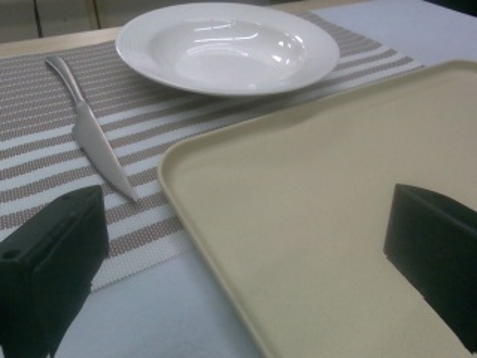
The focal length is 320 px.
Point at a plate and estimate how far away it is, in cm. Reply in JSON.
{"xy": [227, 45], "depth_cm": 36.4}
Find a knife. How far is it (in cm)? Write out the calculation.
Pixel: (94, 137)
Edge pixels: (74, 138), (100, 125)
Size in pixels = √((100 − 74)² + (138 − 125)²) = 29 px
True size ≈ 2.1 cm
Distance from the camera = focal length × true size ÷ size in pixels = 320 × 2.1 ÷ 29 = 23.2 cm
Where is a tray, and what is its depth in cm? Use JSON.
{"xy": [346, 194], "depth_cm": 21.6}
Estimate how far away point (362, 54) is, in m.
0.38
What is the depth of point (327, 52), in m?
0.30
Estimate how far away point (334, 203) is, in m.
0.21
